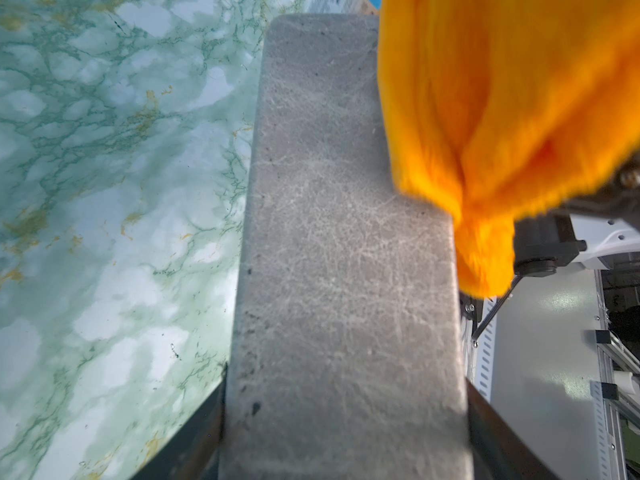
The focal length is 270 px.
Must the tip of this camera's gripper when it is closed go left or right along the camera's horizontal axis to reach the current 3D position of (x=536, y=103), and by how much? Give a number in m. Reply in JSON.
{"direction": "right", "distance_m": 0.034}

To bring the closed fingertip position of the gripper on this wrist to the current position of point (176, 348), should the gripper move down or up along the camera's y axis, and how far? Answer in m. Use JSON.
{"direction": "down", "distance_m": 0.037}

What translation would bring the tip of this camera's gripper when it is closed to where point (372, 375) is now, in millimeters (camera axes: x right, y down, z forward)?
(7, -11, -23)

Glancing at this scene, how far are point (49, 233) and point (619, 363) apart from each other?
3.596 ft

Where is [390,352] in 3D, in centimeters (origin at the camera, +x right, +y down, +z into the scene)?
(2.0, 2.9, 7.4)

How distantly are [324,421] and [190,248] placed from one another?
22.2 cm

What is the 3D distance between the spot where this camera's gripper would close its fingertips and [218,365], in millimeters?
186

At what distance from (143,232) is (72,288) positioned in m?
0.06

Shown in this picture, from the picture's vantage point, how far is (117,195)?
0.790 ft

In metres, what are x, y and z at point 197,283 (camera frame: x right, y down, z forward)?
(-0.109, 0.035, 0.254)

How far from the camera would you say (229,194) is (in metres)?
0.28

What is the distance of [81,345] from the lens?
0.693 feet

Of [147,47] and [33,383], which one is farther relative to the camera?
[147,47]

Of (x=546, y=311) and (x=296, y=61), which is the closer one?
(x=296, y=61)

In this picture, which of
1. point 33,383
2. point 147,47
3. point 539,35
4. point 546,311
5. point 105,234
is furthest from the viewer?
point 546,311

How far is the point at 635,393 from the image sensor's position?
2.053 ft

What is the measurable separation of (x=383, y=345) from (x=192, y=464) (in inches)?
2.09

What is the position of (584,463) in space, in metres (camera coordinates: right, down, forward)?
(0.484, 0.384, 0.472)

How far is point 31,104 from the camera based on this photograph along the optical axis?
22.8 centimetres

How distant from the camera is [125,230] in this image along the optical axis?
0.779 feet

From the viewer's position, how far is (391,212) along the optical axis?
77mm

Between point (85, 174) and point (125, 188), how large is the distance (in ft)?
0.09

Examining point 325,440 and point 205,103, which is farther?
point 205,103

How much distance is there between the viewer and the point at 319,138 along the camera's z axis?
0.276 ft

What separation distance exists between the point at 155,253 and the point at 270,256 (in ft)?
0.68

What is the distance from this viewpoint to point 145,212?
0.25 metres

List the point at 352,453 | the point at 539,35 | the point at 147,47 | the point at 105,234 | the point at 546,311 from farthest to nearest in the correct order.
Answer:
the point at 546,311 → the point at 147,47 → the point at 105,234 → the point at 352,453 → the point at 539,35
